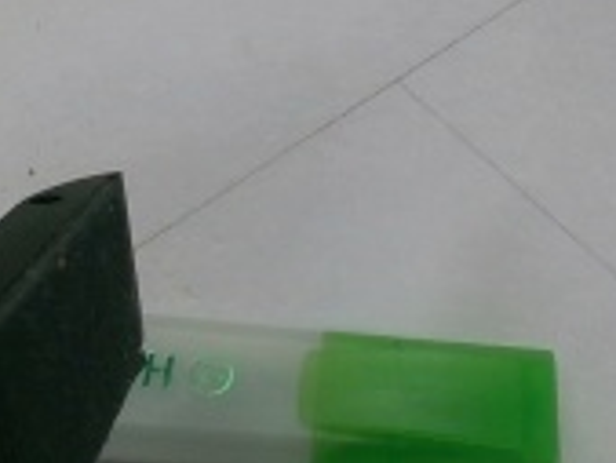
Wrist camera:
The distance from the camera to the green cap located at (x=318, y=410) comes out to thirteen centimetres.
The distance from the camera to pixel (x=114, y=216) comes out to ten centimetres.
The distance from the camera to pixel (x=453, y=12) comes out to nineteen centimetres.
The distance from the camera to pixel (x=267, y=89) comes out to eighteen centimetres.
